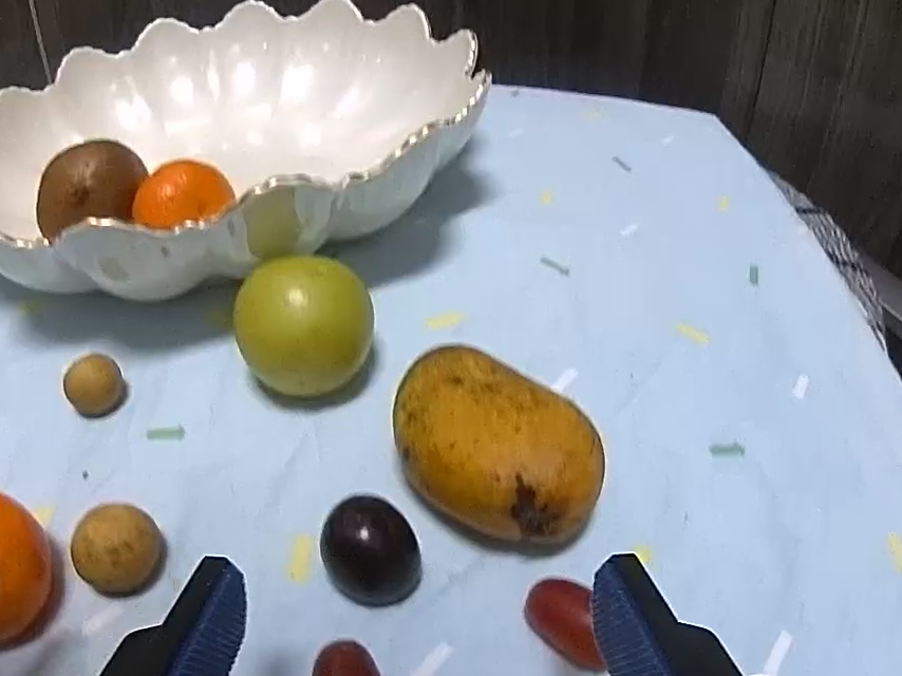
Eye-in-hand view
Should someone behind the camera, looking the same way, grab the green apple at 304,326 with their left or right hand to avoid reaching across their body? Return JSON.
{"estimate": "left"}
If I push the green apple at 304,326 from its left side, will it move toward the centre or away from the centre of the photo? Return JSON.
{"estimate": "toward the centre"}
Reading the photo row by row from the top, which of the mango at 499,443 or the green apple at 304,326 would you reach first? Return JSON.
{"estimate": "the green apple"}
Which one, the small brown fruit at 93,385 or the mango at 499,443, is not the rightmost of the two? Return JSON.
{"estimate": "the small brown fruit"}
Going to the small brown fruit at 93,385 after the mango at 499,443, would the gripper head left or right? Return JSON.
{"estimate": "left"}
